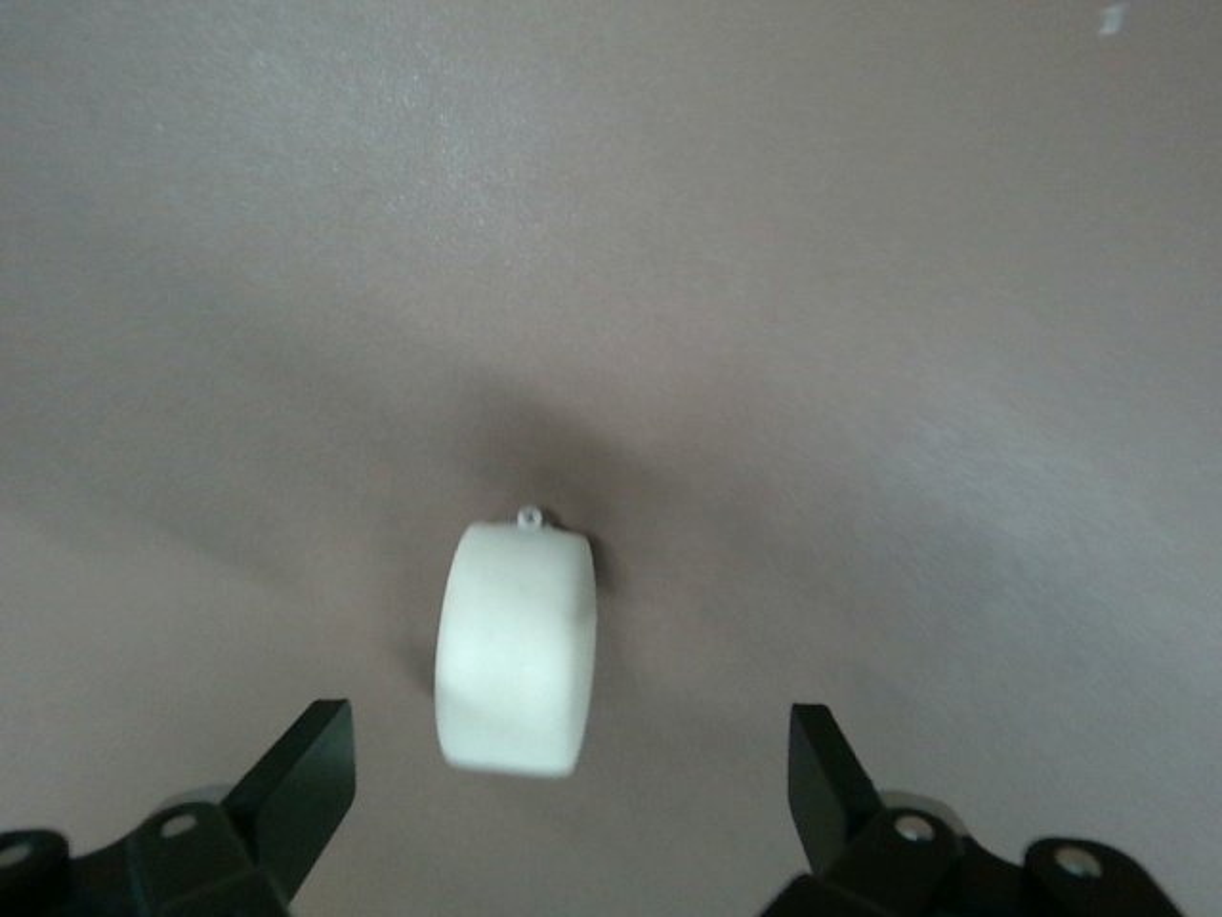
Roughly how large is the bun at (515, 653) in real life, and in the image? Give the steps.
True size ≈ 6.6 cm
Edge pixels: (504, 772), (530, 506)
Size in pixels = sqrt((530 - 504)^2 + (772 - 506)^2) = 267 px
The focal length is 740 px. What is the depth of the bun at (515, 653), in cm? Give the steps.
Distance = focal length * true size / size in pixels = 740 * 6.6 / 267 = 18.3 cm
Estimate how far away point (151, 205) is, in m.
0.182
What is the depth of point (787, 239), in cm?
18.5
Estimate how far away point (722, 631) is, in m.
0.206
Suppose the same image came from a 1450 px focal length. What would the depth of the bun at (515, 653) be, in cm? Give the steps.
Distance = focal length * true size / size in pixels = 1450 * 6.6 / 267 = 35.8 cm
